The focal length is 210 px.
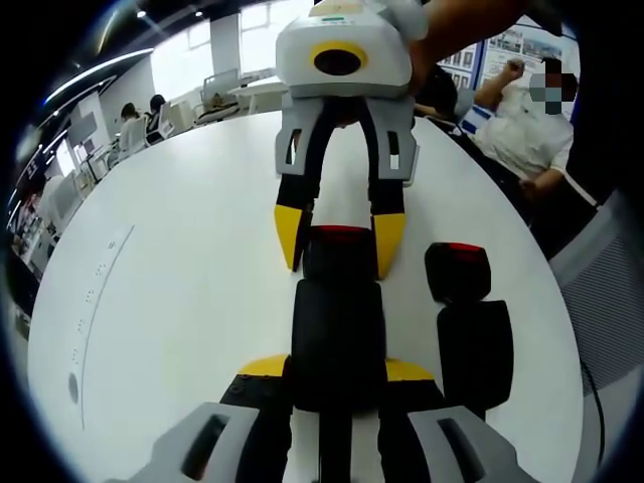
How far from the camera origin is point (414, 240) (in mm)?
185

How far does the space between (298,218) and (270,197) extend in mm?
95

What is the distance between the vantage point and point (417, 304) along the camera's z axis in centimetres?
14.7

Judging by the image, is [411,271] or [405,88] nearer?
[405,88]

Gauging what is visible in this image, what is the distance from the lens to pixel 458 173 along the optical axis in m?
0.277

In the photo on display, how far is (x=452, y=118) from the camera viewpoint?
1.129 m

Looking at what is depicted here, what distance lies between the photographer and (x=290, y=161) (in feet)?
0.467

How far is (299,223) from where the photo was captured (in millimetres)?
147

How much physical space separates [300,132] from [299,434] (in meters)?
0.200

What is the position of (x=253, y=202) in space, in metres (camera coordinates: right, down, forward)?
(-0.087, -0.062, 0.216)

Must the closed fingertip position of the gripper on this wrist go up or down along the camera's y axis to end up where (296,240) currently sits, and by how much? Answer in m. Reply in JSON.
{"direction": "up", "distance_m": 0.072}

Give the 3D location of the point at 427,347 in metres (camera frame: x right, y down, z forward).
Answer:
(0.065, 0.061, 0.127)

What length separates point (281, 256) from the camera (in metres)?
0.172

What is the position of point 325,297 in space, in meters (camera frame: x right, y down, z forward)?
(-0.004, 0.021, 0.116)

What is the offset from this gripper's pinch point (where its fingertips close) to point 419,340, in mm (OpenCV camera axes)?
(56, -3, 15)

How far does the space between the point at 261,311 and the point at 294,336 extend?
0.162ft

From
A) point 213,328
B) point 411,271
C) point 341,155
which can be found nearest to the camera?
point 213,328

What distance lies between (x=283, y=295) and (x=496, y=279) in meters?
0.194

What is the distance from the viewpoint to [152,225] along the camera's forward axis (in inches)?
7.91

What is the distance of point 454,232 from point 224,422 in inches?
9.16

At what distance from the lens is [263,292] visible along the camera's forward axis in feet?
0.499

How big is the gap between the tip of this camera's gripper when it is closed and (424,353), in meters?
0.059

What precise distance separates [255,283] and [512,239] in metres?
0.289

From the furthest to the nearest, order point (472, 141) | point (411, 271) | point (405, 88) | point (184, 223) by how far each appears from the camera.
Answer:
point (472, 141), point (184, 223), point (411, 271), point (405, 88)

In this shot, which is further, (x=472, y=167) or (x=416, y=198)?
(x=472, y=167)

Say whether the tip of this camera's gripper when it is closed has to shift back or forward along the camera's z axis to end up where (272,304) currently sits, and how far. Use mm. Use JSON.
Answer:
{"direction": "forward", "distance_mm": 31}

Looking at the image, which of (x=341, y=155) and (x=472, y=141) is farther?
(x=472, y=141)
